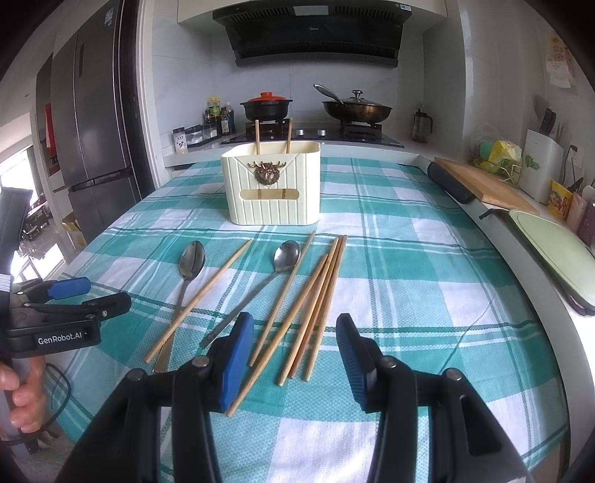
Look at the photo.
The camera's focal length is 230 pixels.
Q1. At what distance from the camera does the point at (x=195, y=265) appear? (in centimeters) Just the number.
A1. 29

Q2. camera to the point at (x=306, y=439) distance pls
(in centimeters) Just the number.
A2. 13

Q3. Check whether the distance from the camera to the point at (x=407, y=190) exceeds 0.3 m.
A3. Yep

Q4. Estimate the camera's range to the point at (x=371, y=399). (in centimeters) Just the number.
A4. 6

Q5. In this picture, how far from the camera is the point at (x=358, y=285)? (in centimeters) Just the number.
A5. 27

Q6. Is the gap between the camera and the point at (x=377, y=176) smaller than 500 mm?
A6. Nope

